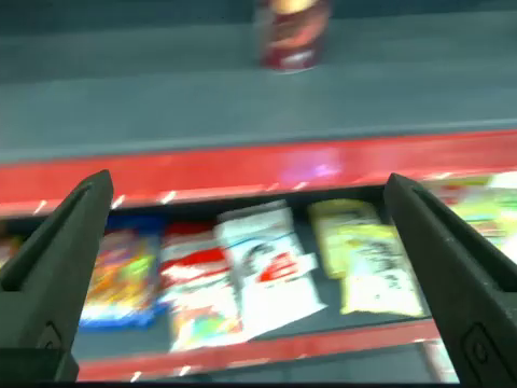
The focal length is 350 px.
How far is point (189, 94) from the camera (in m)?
0.37
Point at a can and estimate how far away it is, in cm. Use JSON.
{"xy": [293, 19], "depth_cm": 35.9}
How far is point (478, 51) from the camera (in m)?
0.44
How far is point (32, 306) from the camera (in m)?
0.07
